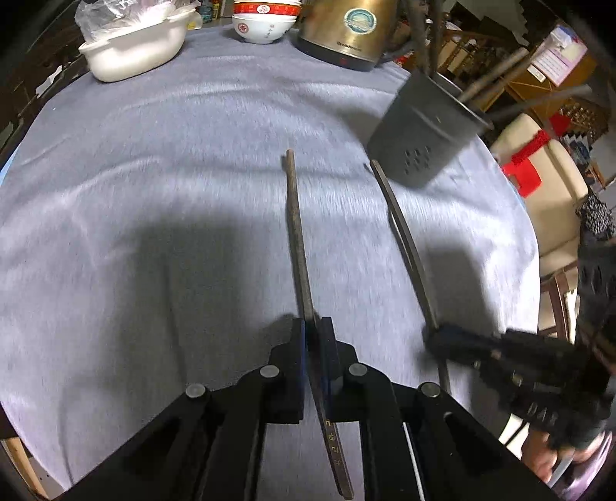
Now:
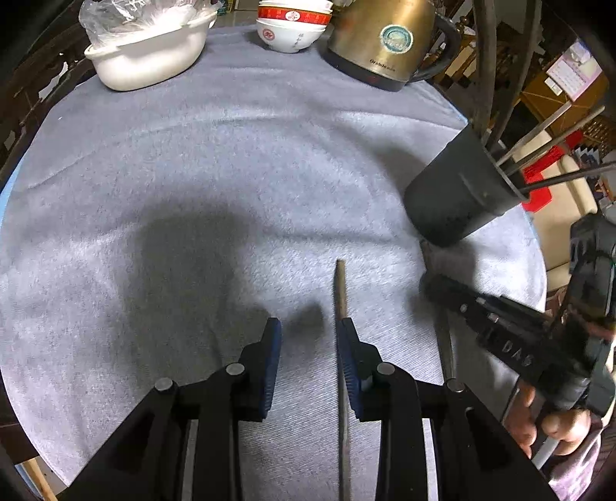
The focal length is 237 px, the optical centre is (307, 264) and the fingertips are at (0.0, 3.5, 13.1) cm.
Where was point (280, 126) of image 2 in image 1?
[247, 95]
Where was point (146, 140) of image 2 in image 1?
[129, 114]
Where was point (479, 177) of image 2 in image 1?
[431, 106]
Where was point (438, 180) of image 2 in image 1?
[397, 122]
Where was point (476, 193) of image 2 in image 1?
[431, 121]
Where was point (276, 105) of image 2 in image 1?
[245, 81]
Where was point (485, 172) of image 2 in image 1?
[436, 99]
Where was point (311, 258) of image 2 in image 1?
[266, 188]
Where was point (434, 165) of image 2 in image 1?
[390, 110]
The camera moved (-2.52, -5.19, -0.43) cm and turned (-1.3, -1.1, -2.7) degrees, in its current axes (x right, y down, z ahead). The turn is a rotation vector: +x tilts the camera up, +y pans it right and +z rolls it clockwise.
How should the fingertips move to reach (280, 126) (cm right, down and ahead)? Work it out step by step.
In image 1: (247, 95)
Lens distortion: too large to triangulate
Estimated depth ≈ 19.6 cm
Right of the camera ≈ -2.5 cm
Down from the camera ≈ -13.1 cm
Offset = (right, down, depth) - fingertips = (-2.5, -13.1, 19.6) - (0.0, 3.5, 13.1) = (-2.5, -16.6, 6.5) cm
Is that point where the fingertips would close? no
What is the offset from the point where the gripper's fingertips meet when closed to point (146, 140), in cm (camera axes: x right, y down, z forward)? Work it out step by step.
In image 1: (129, 114)
Lens distortion: too large to triangulate
Estimated depth ≈ 15.5 cm
Right of the camera ≈ -14.4 cm
Down from the camera ≈ -11.2 cm
Offset = (right, down, depth) - fingertips = (-14.4, -11.2, 15.5) - (0.0, 3.5, 13.1) = (-14.4, -14.7, 2.4) cm
Is that point where the fingertips would close? no
